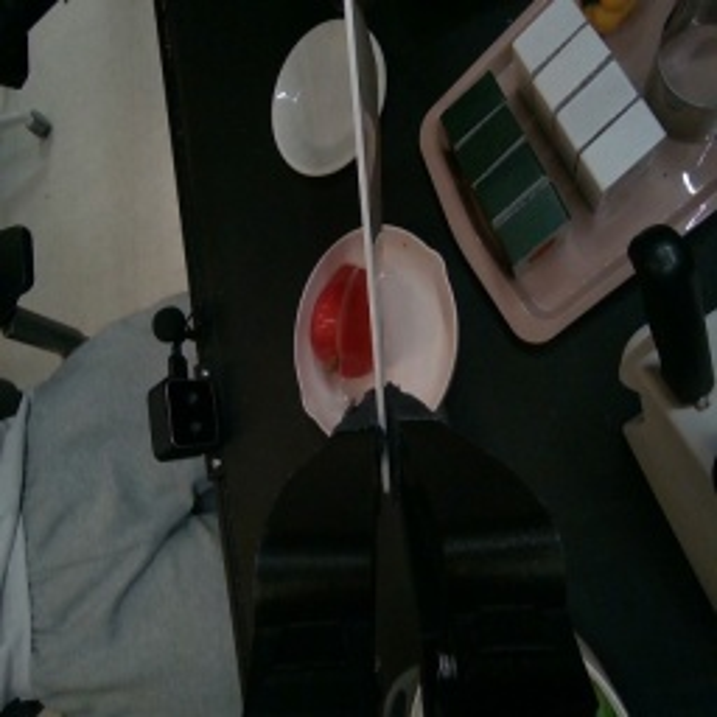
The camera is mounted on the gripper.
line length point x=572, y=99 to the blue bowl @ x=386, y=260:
blue bowl not visible
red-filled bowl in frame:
yes
